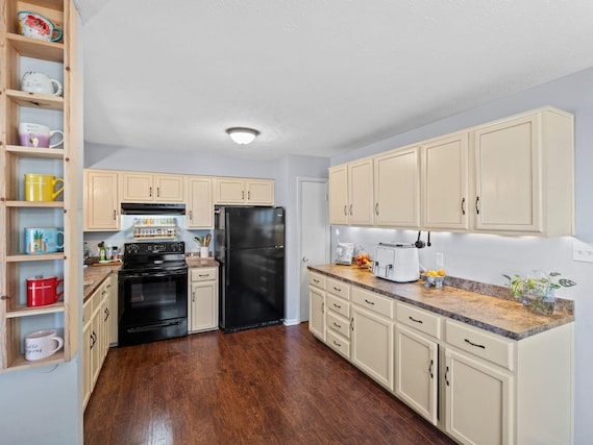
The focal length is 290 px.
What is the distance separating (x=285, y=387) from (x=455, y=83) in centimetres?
285

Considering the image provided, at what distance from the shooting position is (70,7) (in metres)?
1.29

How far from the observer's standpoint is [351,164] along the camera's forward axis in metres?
3.49

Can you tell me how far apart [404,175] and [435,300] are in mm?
1163

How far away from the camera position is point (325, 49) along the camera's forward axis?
1.66m

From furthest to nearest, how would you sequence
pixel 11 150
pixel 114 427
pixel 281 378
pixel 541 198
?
pixel 281 378 > pixel 114 427 > pixel 541 198 > pixel 11 150

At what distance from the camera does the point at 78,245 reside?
54.9 inches

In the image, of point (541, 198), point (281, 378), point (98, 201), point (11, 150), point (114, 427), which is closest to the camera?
point (11, 150)

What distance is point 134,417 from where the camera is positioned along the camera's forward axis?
2328 millimetres

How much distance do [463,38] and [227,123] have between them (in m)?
2.12

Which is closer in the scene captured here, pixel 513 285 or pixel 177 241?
pixel 513 285

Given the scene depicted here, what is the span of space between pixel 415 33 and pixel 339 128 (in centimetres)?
163

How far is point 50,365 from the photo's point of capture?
1.29 m

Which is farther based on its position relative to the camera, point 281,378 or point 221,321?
point 221,321

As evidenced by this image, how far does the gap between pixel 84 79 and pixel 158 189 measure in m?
2.11

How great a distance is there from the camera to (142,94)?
7.54 ft

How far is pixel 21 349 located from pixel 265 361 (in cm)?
225

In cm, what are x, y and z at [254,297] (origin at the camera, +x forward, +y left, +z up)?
(412, 57, -104)

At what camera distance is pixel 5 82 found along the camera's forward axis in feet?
3.99

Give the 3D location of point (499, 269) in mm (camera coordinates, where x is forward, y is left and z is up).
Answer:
(2307, -1640, -377)

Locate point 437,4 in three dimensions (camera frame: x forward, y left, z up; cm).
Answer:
(128, -63, 97)

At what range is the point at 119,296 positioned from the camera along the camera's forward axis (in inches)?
140
